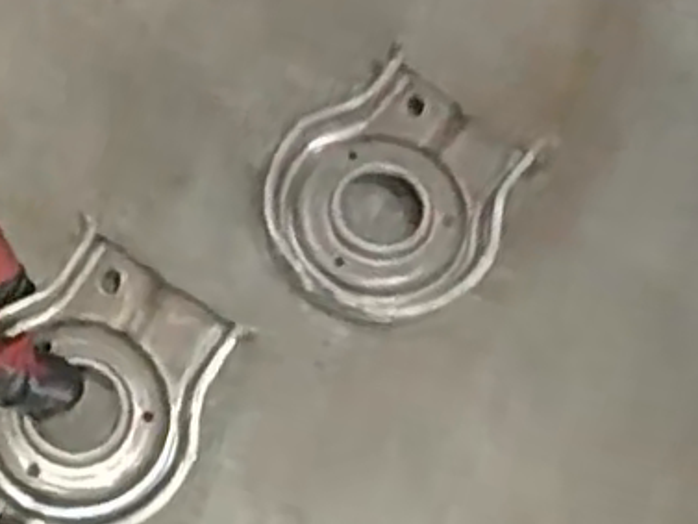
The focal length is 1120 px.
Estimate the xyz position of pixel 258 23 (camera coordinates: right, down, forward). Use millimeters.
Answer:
(-46, -120, 564)

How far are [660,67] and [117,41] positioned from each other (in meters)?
0.265

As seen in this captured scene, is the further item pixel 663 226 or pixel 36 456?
pixel 663 226

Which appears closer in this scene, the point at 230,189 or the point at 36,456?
the point at 36,456

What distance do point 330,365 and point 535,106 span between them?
0.164 metres

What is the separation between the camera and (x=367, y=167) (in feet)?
1.734

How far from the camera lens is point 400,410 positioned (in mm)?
507

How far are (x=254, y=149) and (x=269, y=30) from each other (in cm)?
6.7

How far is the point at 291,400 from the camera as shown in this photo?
19.60 inches

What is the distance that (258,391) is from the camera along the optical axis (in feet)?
1.627

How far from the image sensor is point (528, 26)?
1.904ft

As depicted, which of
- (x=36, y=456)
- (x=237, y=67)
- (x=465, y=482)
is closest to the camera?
(x=36, y=456)

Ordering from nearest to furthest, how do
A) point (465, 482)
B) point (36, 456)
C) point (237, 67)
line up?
point (36, 456) → point (465, 482) → point (237, 67)

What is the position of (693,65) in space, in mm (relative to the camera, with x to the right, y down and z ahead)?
(163, -95, 590)

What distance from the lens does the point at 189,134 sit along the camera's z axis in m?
0.536

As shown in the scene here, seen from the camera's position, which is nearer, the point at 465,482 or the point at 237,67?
the point at 465,482

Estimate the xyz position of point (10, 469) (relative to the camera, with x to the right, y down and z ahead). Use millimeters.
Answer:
(-139, 86, 445)

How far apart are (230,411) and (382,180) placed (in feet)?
0.431

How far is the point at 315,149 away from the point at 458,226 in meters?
0.074

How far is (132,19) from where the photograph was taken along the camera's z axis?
0.554 metres

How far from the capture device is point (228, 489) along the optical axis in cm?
47.8

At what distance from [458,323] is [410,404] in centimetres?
4.3

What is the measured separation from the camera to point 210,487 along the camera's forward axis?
47.6cm
